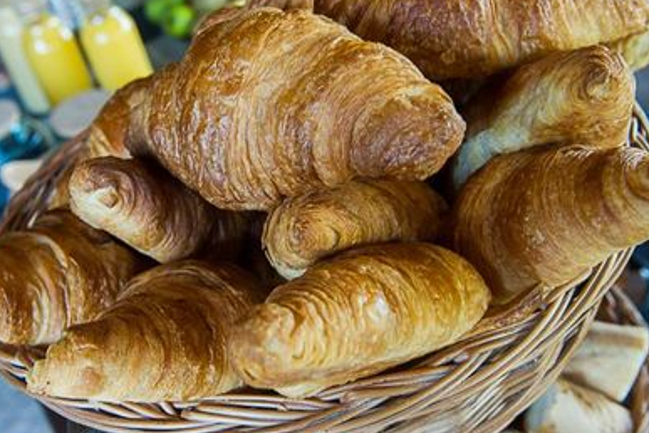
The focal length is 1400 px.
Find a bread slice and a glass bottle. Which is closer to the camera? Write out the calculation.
Bread slice: pixel (609, 359), depth ≈ 88.7 cm
Glass bottle: pixel (14, 44), depth ≈ 143.6 cm
Compare the depths: 88.7 < 143.6
Answer: bread slice
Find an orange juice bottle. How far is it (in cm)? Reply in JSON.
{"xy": [52, 51], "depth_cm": 140.1}
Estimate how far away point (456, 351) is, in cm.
75.6
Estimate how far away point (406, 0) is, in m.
0.833
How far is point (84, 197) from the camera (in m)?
0.798
